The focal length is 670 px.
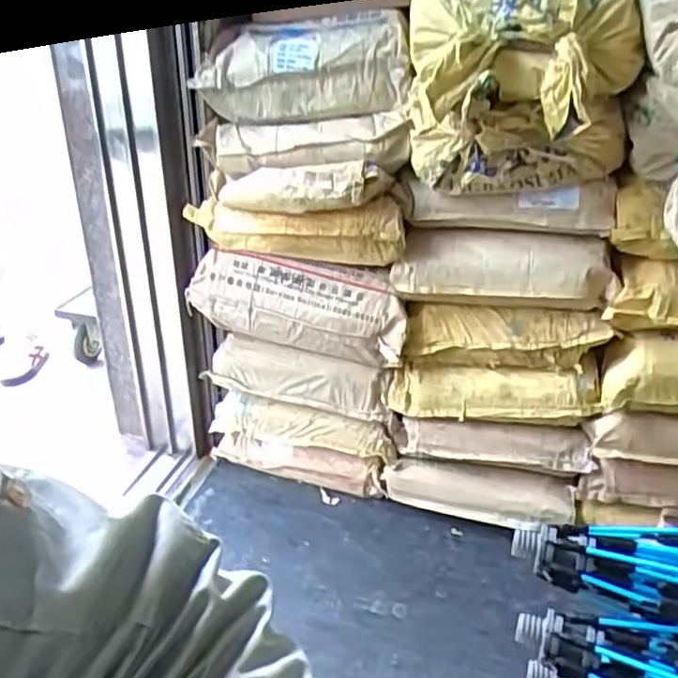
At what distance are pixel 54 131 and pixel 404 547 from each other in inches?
47.47

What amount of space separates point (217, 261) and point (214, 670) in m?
1.122

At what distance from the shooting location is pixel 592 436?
1.313 meters

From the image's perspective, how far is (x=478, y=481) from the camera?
1.419 m

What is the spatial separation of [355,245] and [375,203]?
83 mm

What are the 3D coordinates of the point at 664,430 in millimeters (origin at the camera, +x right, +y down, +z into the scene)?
(609, 172, 1261)

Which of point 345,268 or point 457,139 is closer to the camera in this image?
point 457,139

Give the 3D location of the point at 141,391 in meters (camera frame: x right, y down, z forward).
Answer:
(-0.466, 0.124, 1.587)

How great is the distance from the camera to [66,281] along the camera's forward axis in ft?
6.024

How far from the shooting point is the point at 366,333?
4.389 ft

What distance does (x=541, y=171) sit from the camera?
1.159 m

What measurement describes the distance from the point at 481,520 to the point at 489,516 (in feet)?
0.070

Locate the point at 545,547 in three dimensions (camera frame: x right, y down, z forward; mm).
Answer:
(99, 100, 323)

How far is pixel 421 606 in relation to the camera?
4.169 feet

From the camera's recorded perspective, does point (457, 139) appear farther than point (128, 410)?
No

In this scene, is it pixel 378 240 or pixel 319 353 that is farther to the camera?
pixel 319 353

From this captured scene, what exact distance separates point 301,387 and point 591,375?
1.939 ft

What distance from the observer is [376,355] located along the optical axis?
136.8 cm

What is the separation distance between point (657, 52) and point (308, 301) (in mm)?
734

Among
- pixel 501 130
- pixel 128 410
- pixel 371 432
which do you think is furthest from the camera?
pixel 128 410

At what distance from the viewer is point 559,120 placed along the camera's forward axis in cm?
111.3

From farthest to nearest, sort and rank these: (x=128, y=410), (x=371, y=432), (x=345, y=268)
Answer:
(x=128, y=410) → (x=371, y=432) → (x=345, y=268)

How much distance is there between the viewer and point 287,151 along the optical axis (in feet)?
3.992
